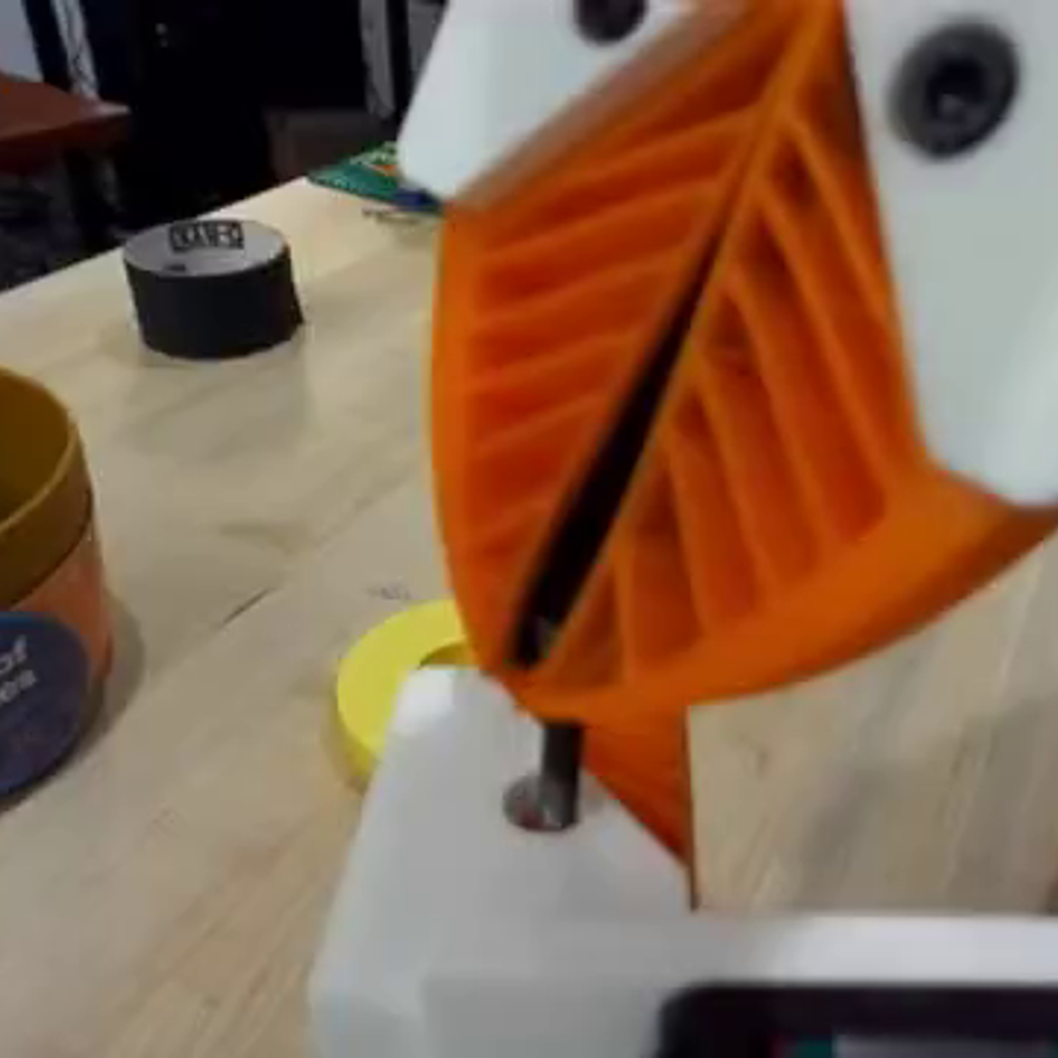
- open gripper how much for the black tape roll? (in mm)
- 81 mm
